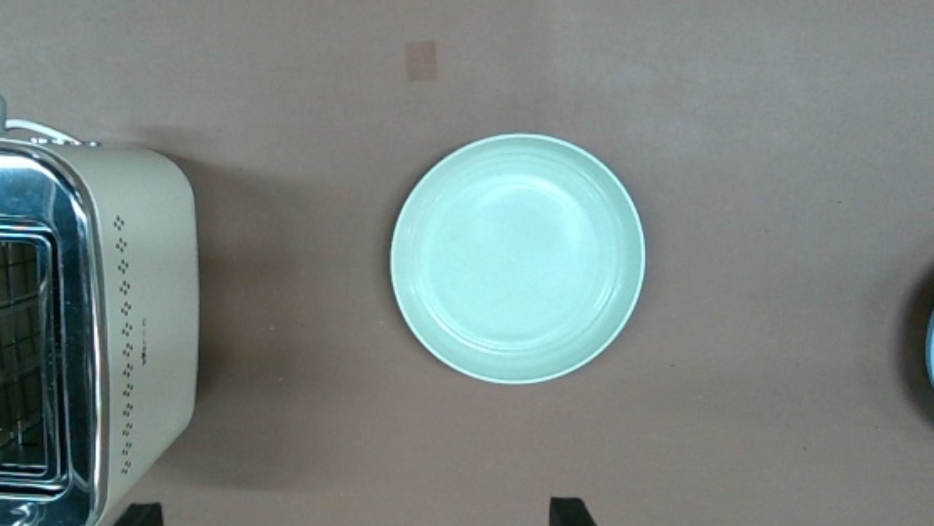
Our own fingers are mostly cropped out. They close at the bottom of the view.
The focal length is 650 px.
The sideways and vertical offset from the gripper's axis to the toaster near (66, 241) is 175 mm to the left and 61 mm up.
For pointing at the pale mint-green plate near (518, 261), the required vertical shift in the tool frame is up.
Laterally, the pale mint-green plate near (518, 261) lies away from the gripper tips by 104 mm to the right.
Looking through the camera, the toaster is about 358 mm away.
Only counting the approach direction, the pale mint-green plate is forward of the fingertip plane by 368 mm.
